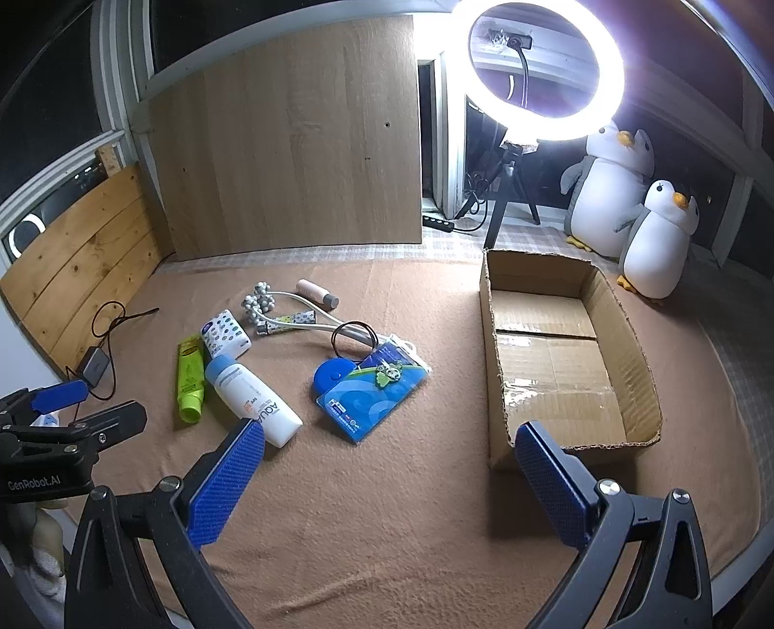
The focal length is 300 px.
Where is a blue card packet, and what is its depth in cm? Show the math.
Pixel: (391, 372)
Edge pixels: (336, 422), (411, 350)
Apparent size = √((411 − 336)² + (422 − 350)²) = 104 px
Real size ≈ 11.0 cm
Depth = focal length × real size ÷ apparent size = 300 × 11.0 ÷ 104 = 31.7 cm
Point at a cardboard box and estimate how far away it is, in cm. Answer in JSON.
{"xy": [565, 361], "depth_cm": 30.7}
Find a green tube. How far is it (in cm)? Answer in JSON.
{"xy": [189, 350], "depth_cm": 35.7}
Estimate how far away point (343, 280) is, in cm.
44.4
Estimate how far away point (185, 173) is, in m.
0.441
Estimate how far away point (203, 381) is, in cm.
32.0
